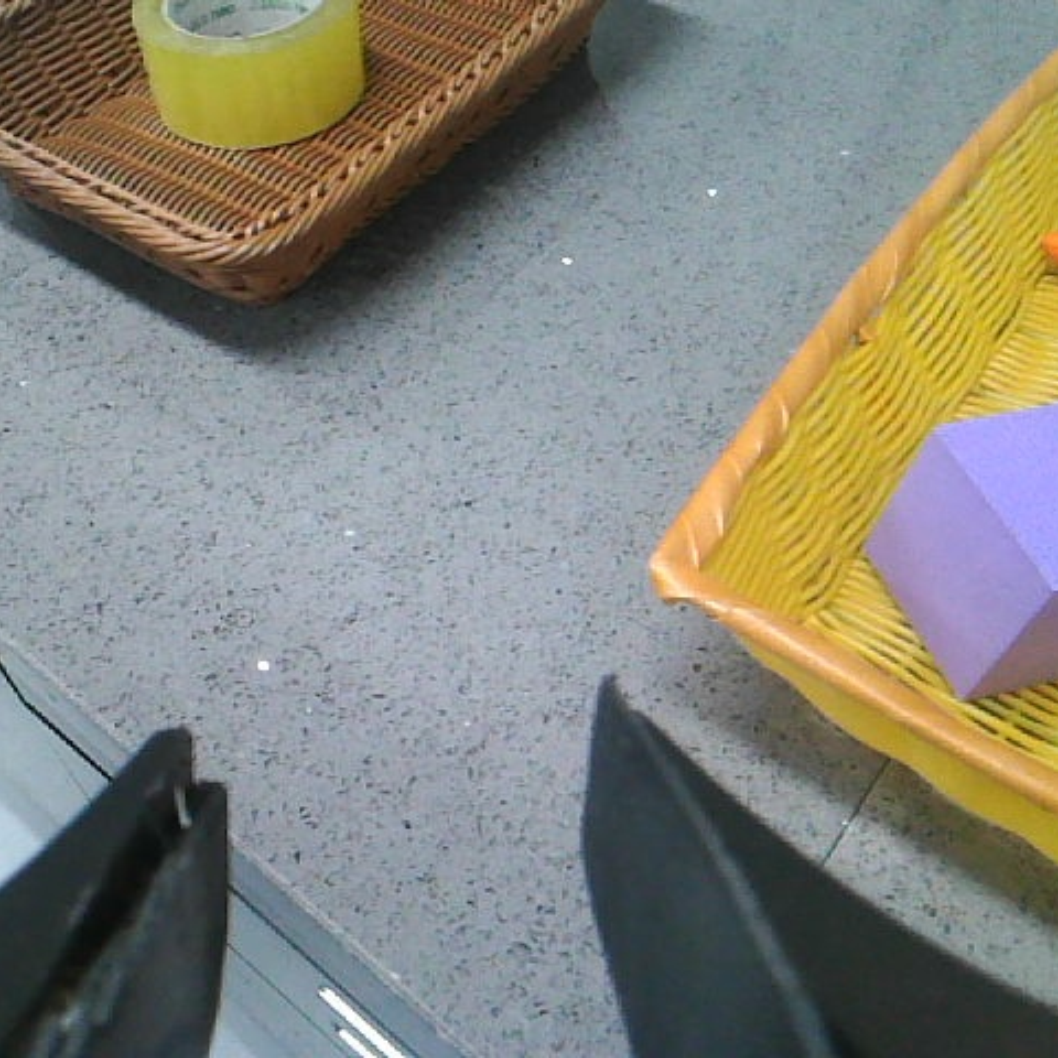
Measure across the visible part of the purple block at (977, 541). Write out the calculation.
Actual size ≈ 8.1 cm
Edges: (977, 419), (977, 695)
Size in the image = 695 - 419 = 276 px
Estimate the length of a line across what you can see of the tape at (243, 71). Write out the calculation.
Actual size ≈ 10.5 cm
Edges: (148, 73), (362, 73)
Size in the image = 362 - 148 = 214 px
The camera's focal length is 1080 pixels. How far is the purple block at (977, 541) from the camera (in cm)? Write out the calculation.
Depth = focal length * actual size / size in the image = 1080 * 8.1 / 276 = 31.7 cm
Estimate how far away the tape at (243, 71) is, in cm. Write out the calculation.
Depth = focal length * actual size / size in the image = 1080 * 10.5 / 214 = 53.0 cm
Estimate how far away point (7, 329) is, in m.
0.492
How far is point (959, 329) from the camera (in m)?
0.416
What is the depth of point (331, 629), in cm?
38.2
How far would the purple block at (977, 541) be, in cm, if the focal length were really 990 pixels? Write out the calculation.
Depth = focal length * actual size / size in the image = 990 * 8.1 / 276 = 29.1 cm
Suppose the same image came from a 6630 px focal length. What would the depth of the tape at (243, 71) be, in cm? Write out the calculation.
Depth = focal length * actual size / size in the image = 6630 * 10.5 / 214 = 325.3 cm
